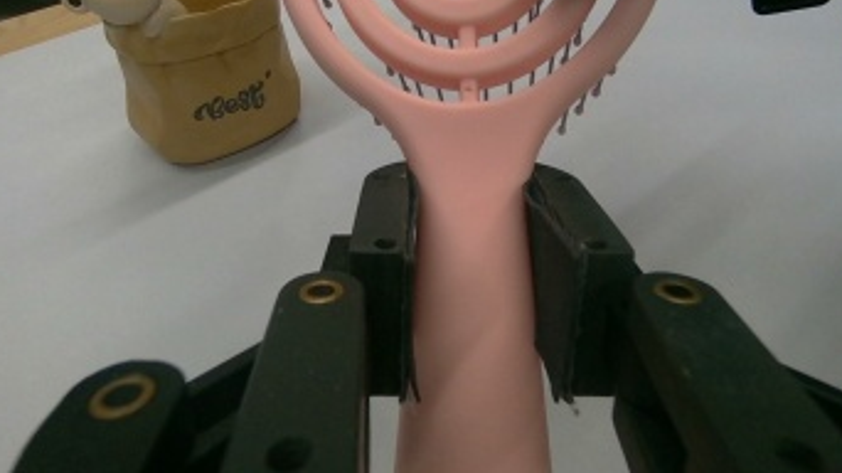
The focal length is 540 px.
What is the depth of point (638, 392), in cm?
6.5
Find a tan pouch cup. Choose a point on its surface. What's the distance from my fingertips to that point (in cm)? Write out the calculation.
Where the fingertips would meet: pixel (457, 213), depth ≈ 11.4 cm
Tan pouch cup: pixel (210, 72), depth ≈ 23.1 cm
Forward = object depth - fingertip depth = 23.1 - 11.4 = 11.7 cm
Right of the fingertips ≈ -9.7 cm
Down from the fingertips ≈ -5.3 cm
Distance = sqrt(forward^2 + right^2 + down^2) = sqrt(11.7^2 + (-9.7)^2 + (-5.3)^2) = 16.1 cm
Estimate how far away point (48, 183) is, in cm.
25.9
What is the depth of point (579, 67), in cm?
8.4
